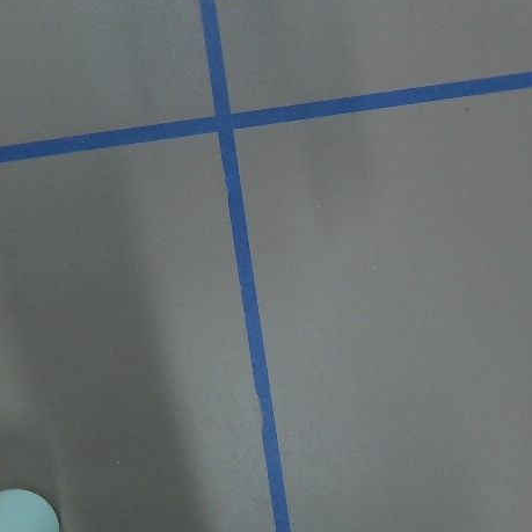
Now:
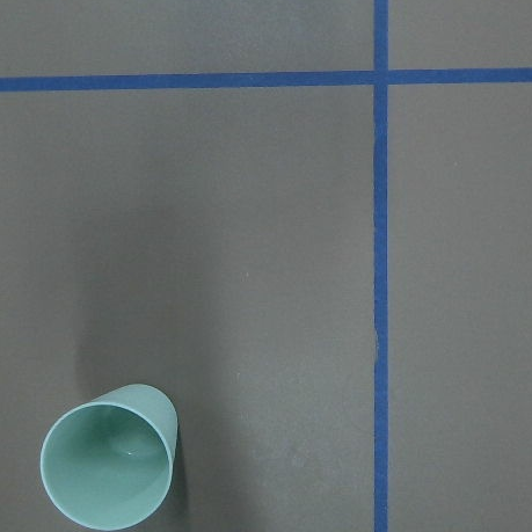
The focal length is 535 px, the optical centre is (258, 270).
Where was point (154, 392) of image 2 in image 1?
[25, 499]
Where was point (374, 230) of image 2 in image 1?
[242, 288]
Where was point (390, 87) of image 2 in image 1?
[236, 132]
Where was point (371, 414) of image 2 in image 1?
[266, 482]
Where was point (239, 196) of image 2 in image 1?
[89, 272]
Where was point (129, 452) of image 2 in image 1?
out of view
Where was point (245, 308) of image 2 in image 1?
[115, 391]
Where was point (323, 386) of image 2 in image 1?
[212, 461]
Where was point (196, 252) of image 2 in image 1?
[52, 338]
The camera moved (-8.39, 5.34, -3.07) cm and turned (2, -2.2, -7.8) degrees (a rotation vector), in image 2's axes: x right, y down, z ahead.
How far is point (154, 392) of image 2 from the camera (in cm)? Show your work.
In image 1: (25, 499)
Lens distortion: small
With the camera's turn undone = (25, 499) rotated by (-2, 2.2, 7.8) degrees = (16, 485)
Shift in x = 16 − 154 = -138 px
Pixels from centre = 16 − 258 = -242 px
Depth = (focal length × move right − pixels from centre × move ahead) ÷ shift = (535 × (-8.39) − (-242) × (-3.07)) ÷ (-138) = (-4488.65 − 742.94) ÷ (-138) = -5231.59 ÷ (-138) = 37.9 cm
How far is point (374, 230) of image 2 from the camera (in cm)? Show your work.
In image 1: (242, 288)
Lens distortion: small
With the camera's turn undone = (242, 288) rotated by (-2, 2.2, 7.8) degrees = (259, 306)
Shift in x = 259 − 374 = -115 px
Pixels from centre = 259 − 258 = 1 px
Depth = (focal length × move right − pixels from centre × move ahead) ÷ shift = (535 × (-8.39) − 1 × (-3.07)) ÷ (-115) = (-4488.65 − (-3.07)) ÷ (-115) = -4485.58 ÷ (-115) = 39.0 cm
